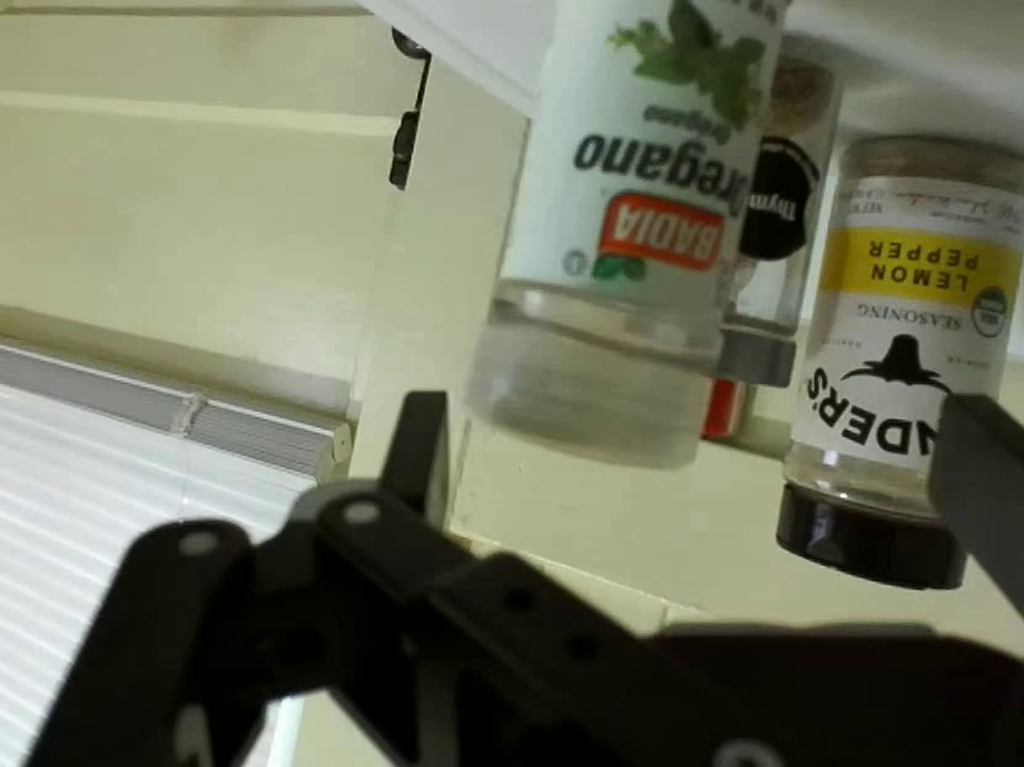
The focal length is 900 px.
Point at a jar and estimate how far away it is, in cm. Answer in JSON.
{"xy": [921, 270], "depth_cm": 30.3}
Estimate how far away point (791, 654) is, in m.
0.092
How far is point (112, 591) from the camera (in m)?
0.099
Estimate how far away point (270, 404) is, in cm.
85.0
